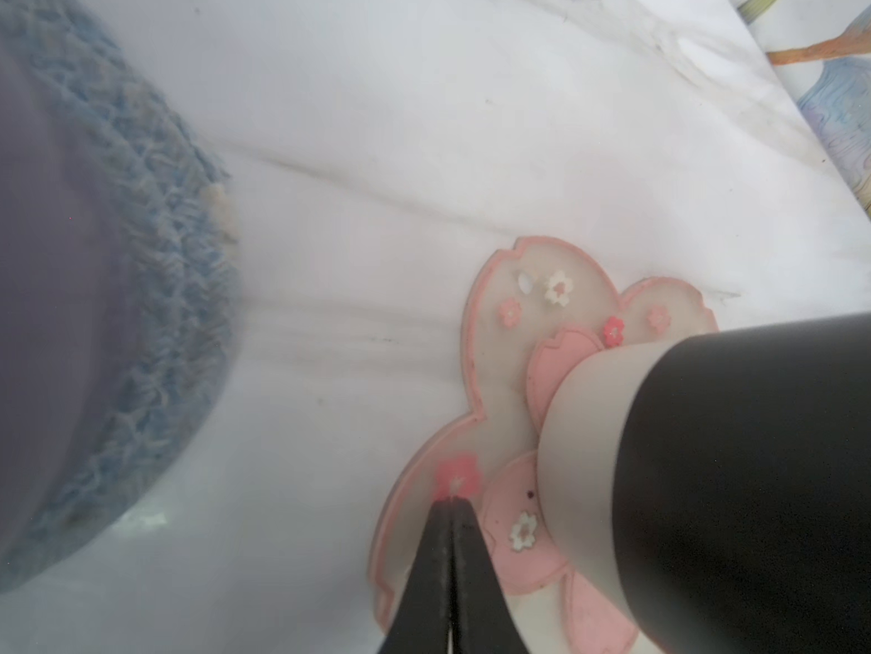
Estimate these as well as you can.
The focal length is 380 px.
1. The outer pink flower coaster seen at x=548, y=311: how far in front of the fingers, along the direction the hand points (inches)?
1.7 in.
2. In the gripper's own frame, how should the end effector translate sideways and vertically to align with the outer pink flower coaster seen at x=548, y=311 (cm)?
It's 3.0 cm to the right and 3.4 cm up.
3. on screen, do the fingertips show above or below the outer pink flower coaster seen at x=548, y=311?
The fingertips appear below the outer pink flower coaster seen at x=548, y=311 in the photo.
